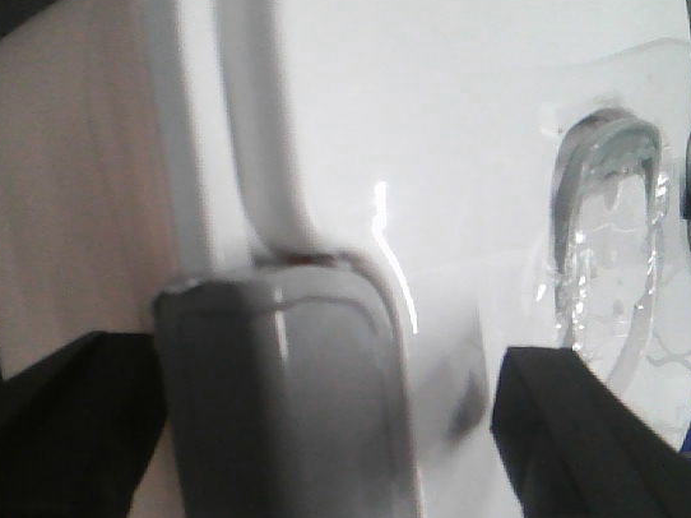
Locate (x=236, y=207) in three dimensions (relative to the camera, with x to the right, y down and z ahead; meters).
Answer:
(-0.017, -0.008, 0.095)

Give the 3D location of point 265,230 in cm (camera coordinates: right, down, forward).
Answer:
(-1.2, -0.5, 9.7)

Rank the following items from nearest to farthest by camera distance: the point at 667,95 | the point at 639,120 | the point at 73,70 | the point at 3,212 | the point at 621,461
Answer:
the point at 621,461, the point at 73,70, the point at 3,212, the point at 639,120, the point at 667,95

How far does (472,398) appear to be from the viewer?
13.6cm

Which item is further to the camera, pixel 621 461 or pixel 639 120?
pixel 639 120

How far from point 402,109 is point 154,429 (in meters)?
0.070

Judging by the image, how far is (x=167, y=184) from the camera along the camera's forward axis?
9.2cm

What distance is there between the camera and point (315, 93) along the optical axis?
0.097 metres

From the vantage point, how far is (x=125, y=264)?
0.344 ft

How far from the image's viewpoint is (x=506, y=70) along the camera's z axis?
0.489 feet

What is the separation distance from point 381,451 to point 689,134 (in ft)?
0.888

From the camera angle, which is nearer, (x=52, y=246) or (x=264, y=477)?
(x=264, y=477)

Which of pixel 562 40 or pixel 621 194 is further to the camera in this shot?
pixel 621 194

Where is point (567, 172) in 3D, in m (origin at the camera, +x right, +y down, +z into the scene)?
(0.062, -0.024, 0.176)

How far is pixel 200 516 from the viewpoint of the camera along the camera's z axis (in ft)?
0.298

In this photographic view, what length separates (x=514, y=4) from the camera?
0.499 ft

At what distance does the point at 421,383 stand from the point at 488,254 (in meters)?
0.037

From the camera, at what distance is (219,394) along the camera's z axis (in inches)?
3.35

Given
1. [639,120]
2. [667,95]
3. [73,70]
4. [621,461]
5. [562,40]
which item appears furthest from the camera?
[667,95]

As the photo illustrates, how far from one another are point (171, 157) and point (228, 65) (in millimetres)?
16

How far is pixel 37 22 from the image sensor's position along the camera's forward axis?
111 mm

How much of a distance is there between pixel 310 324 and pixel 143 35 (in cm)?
4.7

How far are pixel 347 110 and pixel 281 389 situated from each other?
0.156 ft
